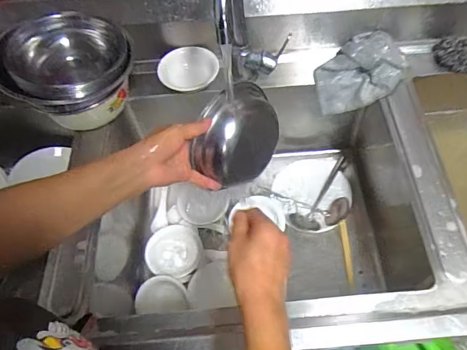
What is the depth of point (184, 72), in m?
0.751
